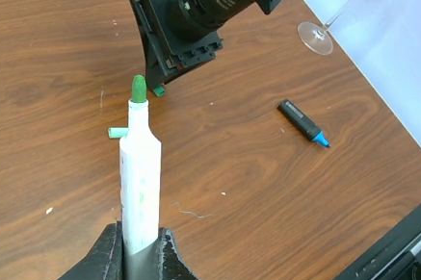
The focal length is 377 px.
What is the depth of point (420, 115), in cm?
71.0
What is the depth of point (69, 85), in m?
0.464
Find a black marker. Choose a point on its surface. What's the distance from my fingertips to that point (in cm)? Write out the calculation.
Where the fingertips would meet: at (140, 234), depth ≈ 14.8 cm
Black marker: at (302, 122), depth ≈ 56.7 cm
Forward = object depth − fingertip depth = 56.7 − 14.8 = 41.9 cm
Right of the fingertips ≈ 22.1 cm
Down from the fingertips ≈ -10.0 cm
Straight-line distance = √(forward² + right² + down²) = √(41.9² + 22.1² + (-10.0)²) = 48.4 cm
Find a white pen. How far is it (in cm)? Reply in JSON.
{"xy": [138, 180], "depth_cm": 11.2}
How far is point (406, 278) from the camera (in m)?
0.506
